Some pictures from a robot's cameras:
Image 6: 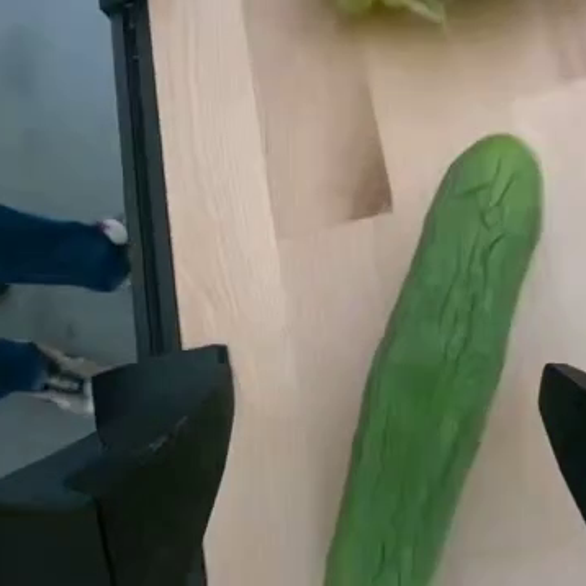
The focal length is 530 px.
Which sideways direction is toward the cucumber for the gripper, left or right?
right

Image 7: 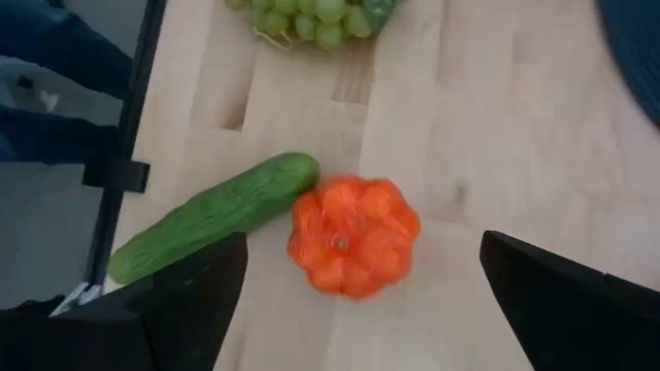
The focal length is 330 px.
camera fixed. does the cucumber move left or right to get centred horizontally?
right

